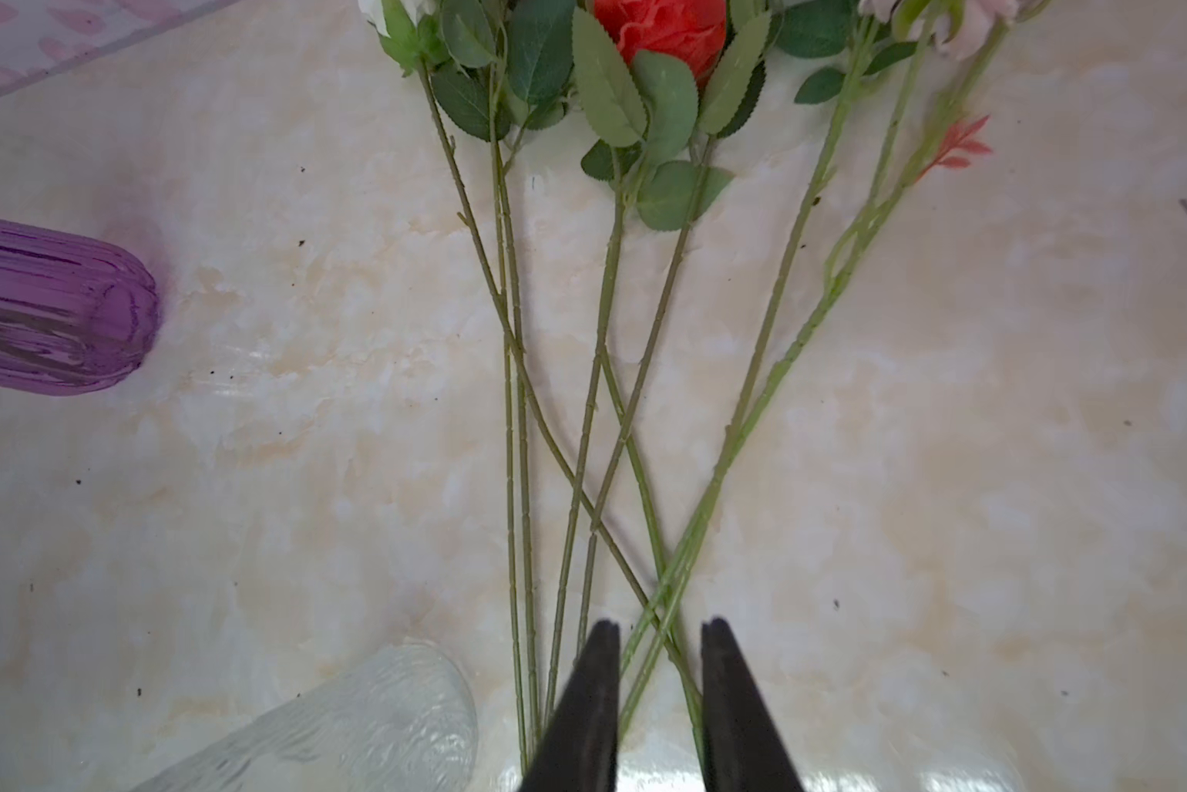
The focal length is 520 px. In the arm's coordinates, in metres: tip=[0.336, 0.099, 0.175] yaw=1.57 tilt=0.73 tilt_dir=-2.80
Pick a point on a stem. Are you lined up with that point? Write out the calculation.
Stem: pixel (677, 577)
Where the gripper would land, going straight down: (748, 538)
Error right in the picture ≈ -0.034 m
Error up in the picture ≈ -0.017 m
Picture right, in the arm's axes = (cos(yaw), sin(yaw)) = (cos(1.57), sin(1.57)) = (0.001, 1.000)
Picture up, in the arm's axes = (-sin(yaw), cos(yaw)) = (-1.000, 0.001)
Move = error right × picture right + error up × picture up = -0.034 × (0.001, 1.000) + (-0.017) × (-1.000, 0.001) = (0.017, -0.034) m
New position = tip + move = (0.336, 0.099) + (0.017, -0.034) = (0.353, 0.065) m
Distance to move = √(0.017² + (-0.034)²) = 0.038 m
Lined up (within 0.02 m)? 0.038 ≥ 0.02, so no
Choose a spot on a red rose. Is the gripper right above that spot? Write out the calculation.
Red rose: pixel (667, 15)
Where the gripper would land, going straight down: (748, 538)
Error right in the picture ≈ -0.022 m
Error up in the picture ≈ 0.234 m
Picture right, in the arm's axes = (cos(yaw), sin(yaw)) = (cos(1.57), sin(1.57)) = (0.001, 1.000)
Picture up, in the arm's axes = (-sin(yaw), cos(yaw)) = (-1.000, 0.001)
Move = error right × picture right + error up × picture up = -0.022 × (0.001, 1.000) + 0.234 × (-1.000, 0.001) = (-0.234, -0.022) m
New position = tip + move = (0.336, 0.099) + (-0.234, -0.022) = (0.102, 0.077) m
Distance to move = √((-0.234)² + (-0.022)²) = 0.235 m
Lined up (within 0.02 m)? 0.235 ≥ 0.02, so no
